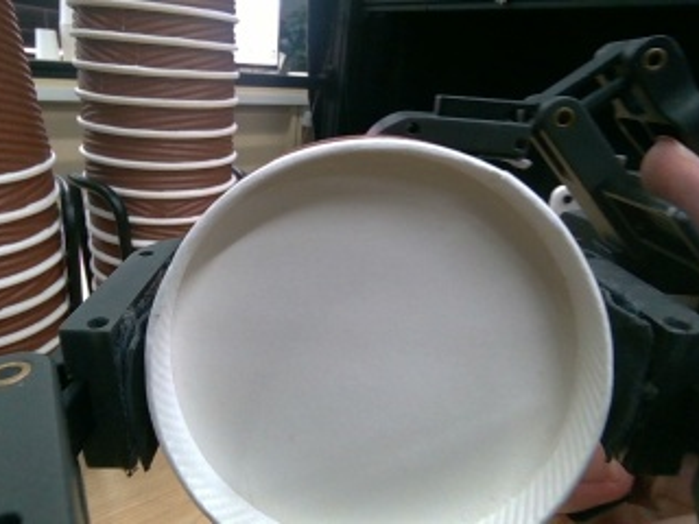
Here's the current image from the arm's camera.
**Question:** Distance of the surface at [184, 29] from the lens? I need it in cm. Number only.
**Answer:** 21.9

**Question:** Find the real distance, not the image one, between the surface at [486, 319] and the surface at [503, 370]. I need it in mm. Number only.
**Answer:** 9

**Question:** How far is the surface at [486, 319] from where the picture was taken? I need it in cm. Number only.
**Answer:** 8.3

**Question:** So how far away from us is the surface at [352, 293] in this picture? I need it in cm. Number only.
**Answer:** 8.2

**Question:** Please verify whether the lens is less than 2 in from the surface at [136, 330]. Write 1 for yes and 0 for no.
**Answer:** 0

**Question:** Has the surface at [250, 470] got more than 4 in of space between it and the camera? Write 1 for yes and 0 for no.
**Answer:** 0

